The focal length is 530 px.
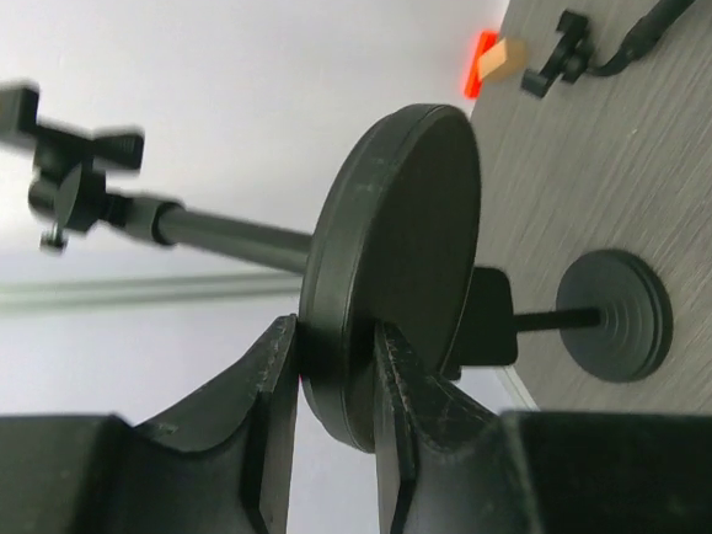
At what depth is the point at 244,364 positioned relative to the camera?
10.3 centimetres

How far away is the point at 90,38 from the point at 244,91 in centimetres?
15.5

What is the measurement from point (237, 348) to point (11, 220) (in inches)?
11.85

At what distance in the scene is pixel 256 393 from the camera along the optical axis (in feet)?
0.288

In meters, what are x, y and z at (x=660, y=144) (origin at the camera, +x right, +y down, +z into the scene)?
(0.230, -0.092, 0.404)

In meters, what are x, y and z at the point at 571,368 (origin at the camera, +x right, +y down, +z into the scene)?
(0.204, 0.096, 0.510)

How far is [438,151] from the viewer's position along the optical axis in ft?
0.536

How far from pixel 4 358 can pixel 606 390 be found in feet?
2.026

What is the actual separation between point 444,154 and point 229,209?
21.14 inches

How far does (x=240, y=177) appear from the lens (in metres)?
0.642

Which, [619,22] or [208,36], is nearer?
[619,22]

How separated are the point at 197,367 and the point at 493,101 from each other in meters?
0.450

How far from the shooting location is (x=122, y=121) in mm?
556

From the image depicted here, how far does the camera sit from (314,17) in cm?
53.9

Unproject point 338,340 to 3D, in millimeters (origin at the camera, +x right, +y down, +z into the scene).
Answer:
(-4, 18, 129)

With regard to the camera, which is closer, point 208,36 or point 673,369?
point 673,369

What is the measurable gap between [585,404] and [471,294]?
0.208 meters

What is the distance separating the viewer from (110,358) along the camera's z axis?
0.586 metres

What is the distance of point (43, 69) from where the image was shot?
502mm

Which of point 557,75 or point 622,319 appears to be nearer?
point 622,319

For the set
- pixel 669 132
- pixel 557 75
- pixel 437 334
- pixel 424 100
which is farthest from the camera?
pixel 424 100

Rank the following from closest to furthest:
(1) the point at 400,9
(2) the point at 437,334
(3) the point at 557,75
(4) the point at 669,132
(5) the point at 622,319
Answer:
(2) the point at 437,334 → (4) the point at 669,132 → (5) the point at 622,319 → (3) the point at 557,75 → (1) the point at 400,9

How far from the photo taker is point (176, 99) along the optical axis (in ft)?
1.821
